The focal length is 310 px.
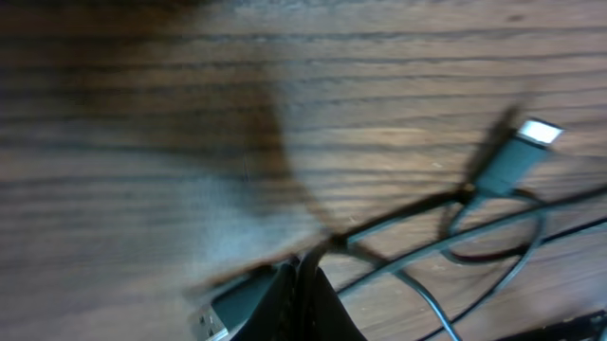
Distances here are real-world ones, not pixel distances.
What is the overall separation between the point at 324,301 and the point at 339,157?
0.040 metres

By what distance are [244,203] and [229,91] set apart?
38mm

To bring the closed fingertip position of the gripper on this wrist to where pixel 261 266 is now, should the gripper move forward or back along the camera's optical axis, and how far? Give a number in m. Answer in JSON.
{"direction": "forward", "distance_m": 0.026}

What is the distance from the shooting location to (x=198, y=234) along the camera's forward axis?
0.097m

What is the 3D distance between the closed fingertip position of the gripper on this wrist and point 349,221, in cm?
3.0

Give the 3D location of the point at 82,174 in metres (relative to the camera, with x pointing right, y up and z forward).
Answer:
(-0.052, -0.001, 0.071)

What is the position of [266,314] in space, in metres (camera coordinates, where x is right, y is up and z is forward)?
(-0.008, -0.029, 0.063)

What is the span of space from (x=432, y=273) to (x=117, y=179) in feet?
0.547

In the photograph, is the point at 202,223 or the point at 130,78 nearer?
the point at 130,78

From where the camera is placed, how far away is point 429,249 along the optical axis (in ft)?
0.498

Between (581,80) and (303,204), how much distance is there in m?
0.095

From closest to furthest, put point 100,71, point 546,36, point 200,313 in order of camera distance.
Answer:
point 100,71
point 546,36
point 200,313

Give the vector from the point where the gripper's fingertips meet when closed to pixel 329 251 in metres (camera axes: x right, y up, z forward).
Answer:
(0.011, 0.000, 0.032)

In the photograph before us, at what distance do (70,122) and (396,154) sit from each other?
0.083m

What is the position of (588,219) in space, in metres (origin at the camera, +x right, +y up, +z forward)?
(0.171, -0.029, 0.184)

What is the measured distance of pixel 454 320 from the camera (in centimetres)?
27.0

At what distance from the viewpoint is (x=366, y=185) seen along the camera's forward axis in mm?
103

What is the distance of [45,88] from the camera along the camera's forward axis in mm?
56

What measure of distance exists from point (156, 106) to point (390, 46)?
52mm

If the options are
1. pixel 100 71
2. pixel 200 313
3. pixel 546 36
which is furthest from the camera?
pixel 200 313

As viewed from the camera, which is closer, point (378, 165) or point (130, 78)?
point (130, 78)

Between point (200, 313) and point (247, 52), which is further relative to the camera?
point (200, 313)

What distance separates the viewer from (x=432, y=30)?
6.9 centimetres

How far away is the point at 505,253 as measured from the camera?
18.6cm

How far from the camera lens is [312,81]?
0.230 ft

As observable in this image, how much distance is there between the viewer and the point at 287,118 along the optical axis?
75 millimetres

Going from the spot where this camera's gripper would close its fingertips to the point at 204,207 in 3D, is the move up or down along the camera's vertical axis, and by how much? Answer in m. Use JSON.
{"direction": "up", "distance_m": 0.023}
